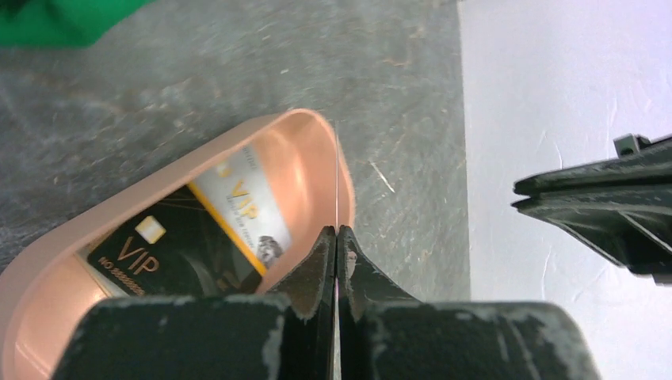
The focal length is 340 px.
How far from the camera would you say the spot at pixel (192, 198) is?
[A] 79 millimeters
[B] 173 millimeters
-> B
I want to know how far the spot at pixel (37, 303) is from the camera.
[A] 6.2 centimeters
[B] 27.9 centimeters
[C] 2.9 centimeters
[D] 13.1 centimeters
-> D
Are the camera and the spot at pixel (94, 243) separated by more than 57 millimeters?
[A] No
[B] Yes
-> B
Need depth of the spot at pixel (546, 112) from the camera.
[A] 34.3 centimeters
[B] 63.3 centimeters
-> B
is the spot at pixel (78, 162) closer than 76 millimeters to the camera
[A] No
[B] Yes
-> A
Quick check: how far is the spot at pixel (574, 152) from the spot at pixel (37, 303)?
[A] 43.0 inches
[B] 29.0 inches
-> B
